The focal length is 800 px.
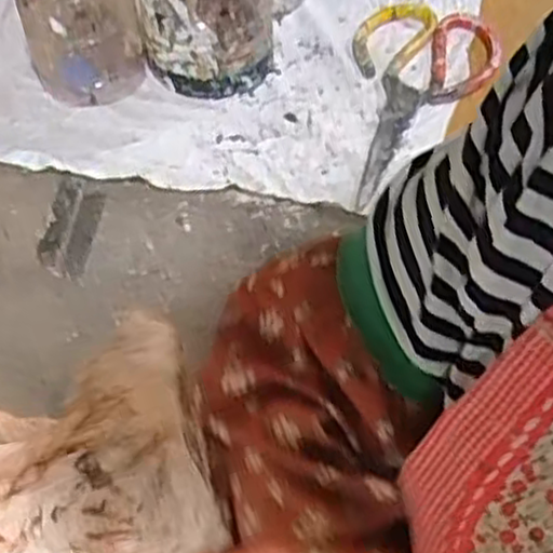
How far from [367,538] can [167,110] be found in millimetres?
440

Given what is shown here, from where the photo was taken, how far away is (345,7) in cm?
76.9

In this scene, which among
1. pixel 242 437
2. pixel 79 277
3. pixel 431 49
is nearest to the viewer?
pixel 242 437

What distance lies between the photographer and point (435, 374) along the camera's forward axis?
1.027 feet

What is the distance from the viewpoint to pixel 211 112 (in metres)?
0.664

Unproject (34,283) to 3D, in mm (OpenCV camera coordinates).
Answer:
(-165, 6, 542)

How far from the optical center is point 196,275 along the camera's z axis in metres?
0.548

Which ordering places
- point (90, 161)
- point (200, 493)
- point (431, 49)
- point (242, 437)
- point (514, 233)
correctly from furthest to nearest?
1. point (431, 49)
2. point (90, 161)
3. point (200, 493)
4. point (242, 437)
5. point (514, 233)

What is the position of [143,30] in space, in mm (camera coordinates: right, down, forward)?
(-108, -195, 678)

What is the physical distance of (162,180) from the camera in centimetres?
59.8

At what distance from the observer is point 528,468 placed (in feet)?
0.818

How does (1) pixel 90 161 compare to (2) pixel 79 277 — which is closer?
(2) pixel 79 277

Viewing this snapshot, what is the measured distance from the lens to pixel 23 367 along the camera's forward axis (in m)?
0.498

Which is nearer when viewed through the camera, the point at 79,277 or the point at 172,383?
the point at 172,383

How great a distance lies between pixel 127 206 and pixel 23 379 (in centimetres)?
15.5

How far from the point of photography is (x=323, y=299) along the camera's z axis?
33.6 centimetres

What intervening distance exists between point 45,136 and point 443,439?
468mm

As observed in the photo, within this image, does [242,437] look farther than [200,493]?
No

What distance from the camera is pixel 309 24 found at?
0.746 metres

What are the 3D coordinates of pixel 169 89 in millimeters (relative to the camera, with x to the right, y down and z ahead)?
(-89, -151, 682)

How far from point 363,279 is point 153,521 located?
15.2 cm

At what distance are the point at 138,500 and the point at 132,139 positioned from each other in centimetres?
34.8

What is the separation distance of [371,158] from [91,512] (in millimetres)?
366
